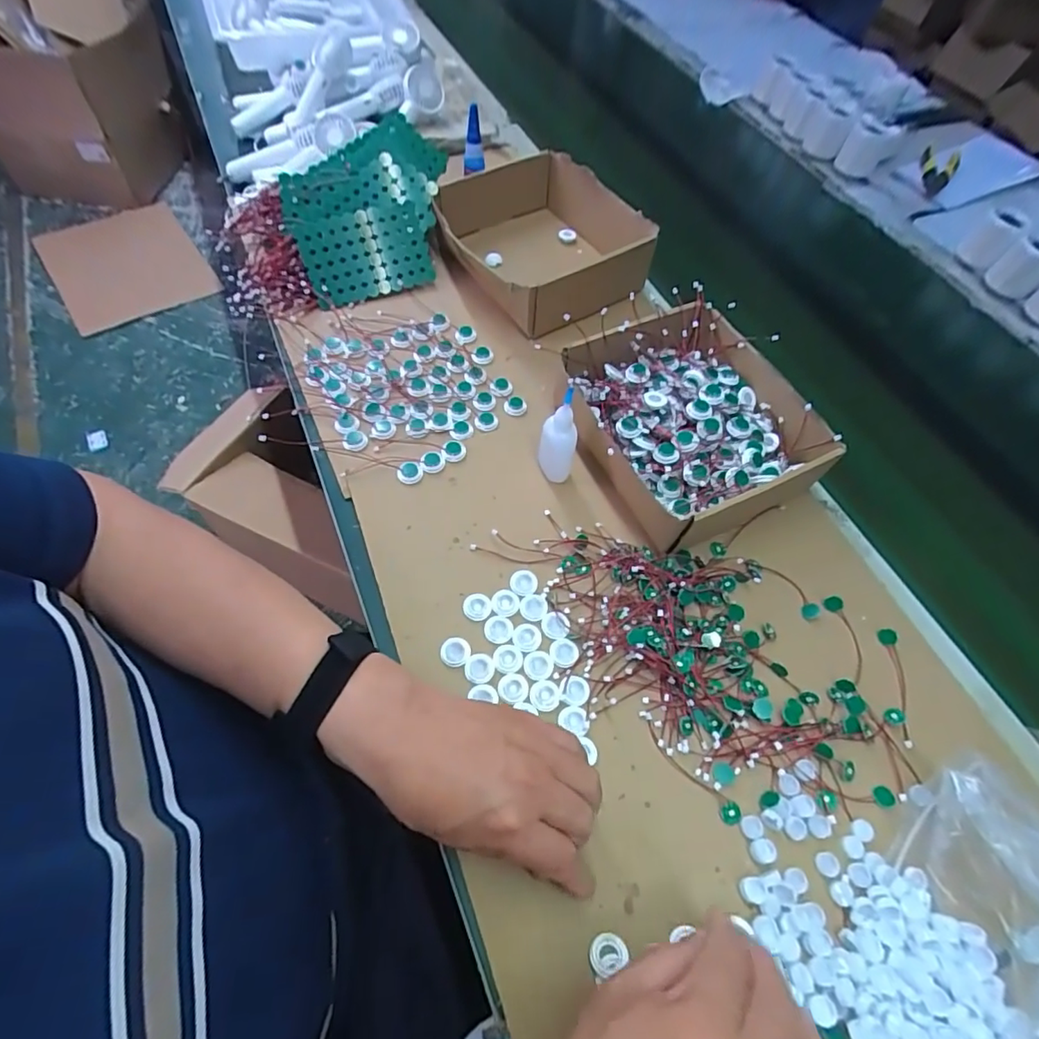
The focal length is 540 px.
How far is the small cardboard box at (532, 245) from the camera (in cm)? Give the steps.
Opposite edges: (476, 284), (642, 213)
True span ≈ 21.3 cm
Span in pixels = √((642 - 476)² + (284 - 213)²) = 181 px
Depth = focal length × true span / span in pixels = 540 × 21.3 / 181 = 63.5 cm
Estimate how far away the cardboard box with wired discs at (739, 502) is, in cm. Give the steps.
Opposite edges: (625, 325), (754, 518)
True span ≈ 22.2 cm
Span in pixels = √((754 - 625)² + (518 - 325)²) = 232 px
Depth = focal length × true span / span in pixels = 540 × 22.2 / 232 = 51.7 cm
